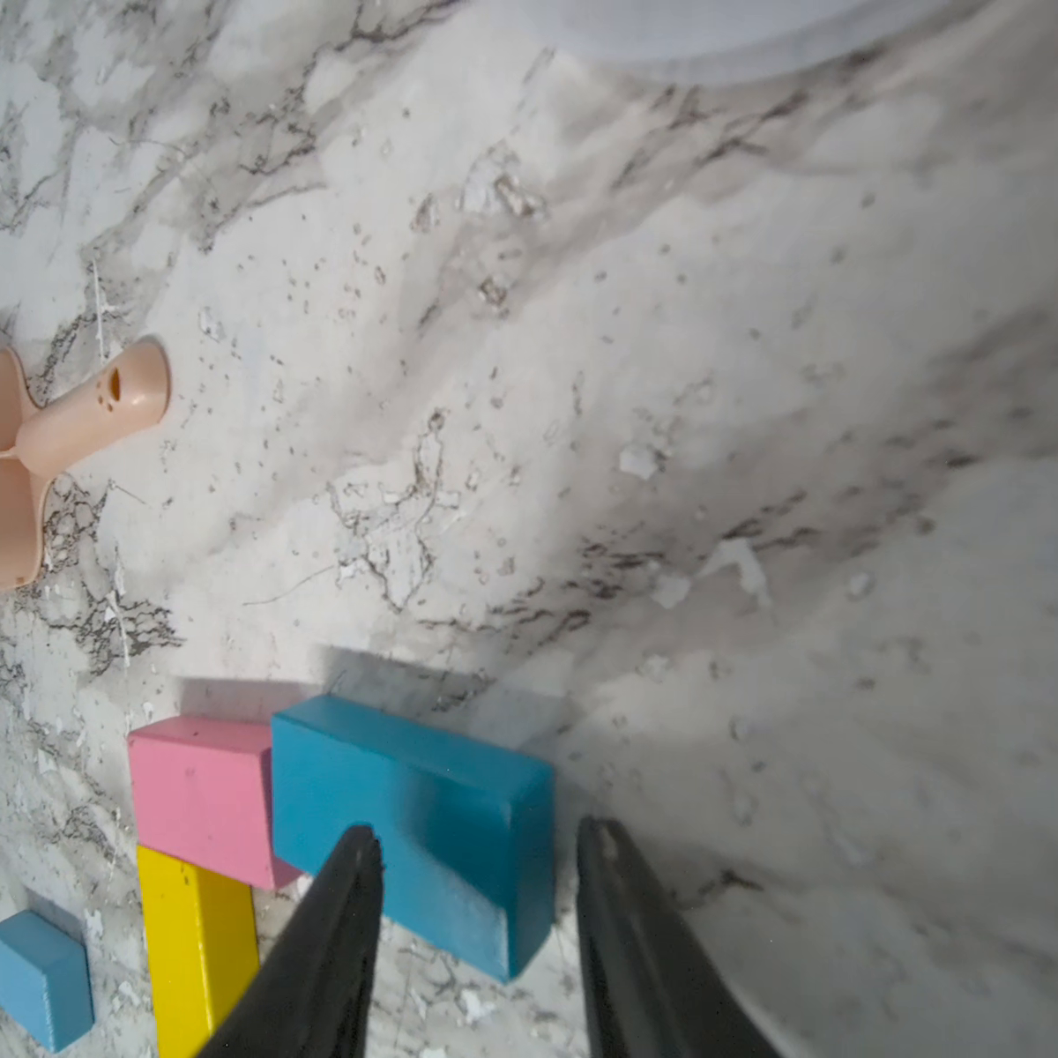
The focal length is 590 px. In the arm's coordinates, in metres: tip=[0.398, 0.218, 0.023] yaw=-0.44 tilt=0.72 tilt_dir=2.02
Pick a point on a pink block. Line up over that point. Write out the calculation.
Pink block: at (203, 796)
Where the gripper would land: (473, 861)
Error right in the picture ≈ -0.079 m
Error up in the picture ≈ -0.012 m (as if seen from straight overhead; perspective puts the point's pixel above the landing spot)
Picture right, in the arm's axes = (cos(yaw), sin(yaw)) = (cos(-0.44), sin(-0.44)) = (0.905, -0.426)
Picture up, in the arm's axes = (-sin(yaw), cos(yaw)) = (0.426, 0.905)
Move = error right × picture right + error up × picture up = -0.079 × (0.905, -0.426) + (-0.012) × (0.426, 0.905) = (-0.077, 0.023) m
New position = tip + move = (0.398, 0.218) + (-0.077, 0.023) = (0.321, 0.241) m
Distance to move = √((-0.077)² + 0.023²) = 0.080 m
Lined up to begin with (within 0.02 m)? 0.080 ≥ 0.02, so no
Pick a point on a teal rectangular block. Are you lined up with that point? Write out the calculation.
Teal rectangular block: at (348, 770)
Where the gripper would land: (473, 861)
Error right in the picture ≈ -0.028 m
Error up in the picture ≈ 0.006 m
Picture right, in the arm's axes = (cos(yaw), sin(yaw)) = (cos(-0.44), sin(-0.44)) = (0.905, -0.426)
Picture up, in the arm's axes = (-sin(yaw), cos(yaw)) = (0.426, 0.905)
Move = error right × picture right + error up × picture up = -0.028 × (0.905, -0.426) + 0.006 × (0.426, 0.905) = (-0.023, 0.017) m
New position = tip + move = (0.398, 0.218) + (-0.023, 0.017) = (0.375, 0.235) m
Distance to move = √((-0.023)² + 0.017²) = 0.029 m
Lined up (within 0.02 m)? 0.029 ≥ 0.02, so no
